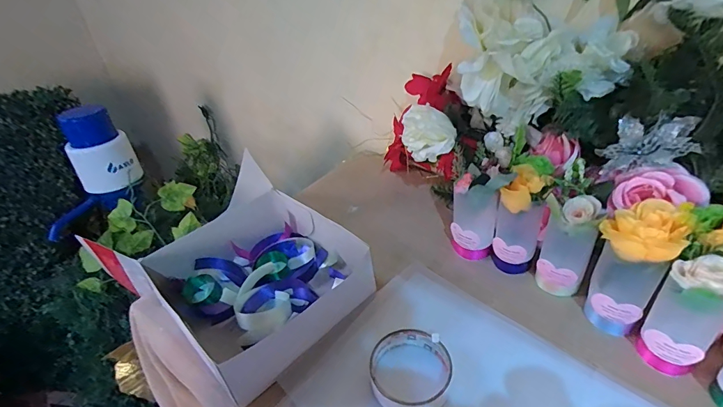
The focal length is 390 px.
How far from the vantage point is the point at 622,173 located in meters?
0.41

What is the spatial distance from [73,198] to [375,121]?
2.804 ft

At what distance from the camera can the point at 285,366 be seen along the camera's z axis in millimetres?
408

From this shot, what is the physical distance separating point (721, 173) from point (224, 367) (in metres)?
0.51

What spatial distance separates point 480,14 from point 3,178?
1297 millimetres

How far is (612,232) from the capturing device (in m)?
0.37

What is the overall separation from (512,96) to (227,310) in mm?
444

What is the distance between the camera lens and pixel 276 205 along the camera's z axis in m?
0.58

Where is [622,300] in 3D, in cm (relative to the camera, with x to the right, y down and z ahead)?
(27.3, 10.2, 40.6)

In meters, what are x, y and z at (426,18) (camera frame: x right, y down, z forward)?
(0.099, -0.281, 0.589)

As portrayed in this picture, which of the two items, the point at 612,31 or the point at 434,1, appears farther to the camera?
the point at 434,1

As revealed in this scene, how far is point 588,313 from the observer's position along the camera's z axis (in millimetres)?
445

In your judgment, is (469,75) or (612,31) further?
(469,75)

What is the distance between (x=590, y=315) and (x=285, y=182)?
825mm

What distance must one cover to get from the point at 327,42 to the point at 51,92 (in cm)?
74.8

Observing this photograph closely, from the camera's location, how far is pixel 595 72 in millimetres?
411

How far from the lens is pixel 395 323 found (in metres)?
0.45

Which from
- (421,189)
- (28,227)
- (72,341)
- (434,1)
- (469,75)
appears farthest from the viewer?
(28,227)

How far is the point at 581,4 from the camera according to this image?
0.46 meters

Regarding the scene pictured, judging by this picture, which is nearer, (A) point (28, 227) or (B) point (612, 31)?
(B) point (612, 31)

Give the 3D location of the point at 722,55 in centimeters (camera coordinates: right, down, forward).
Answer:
(34.9, -14.3, 37.4)

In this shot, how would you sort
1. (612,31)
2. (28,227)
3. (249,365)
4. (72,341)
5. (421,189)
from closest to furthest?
(249,365) → (612,31) → (421,189) → (72,341) → (28,227)

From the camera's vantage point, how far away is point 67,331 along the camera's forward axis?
3.005ft
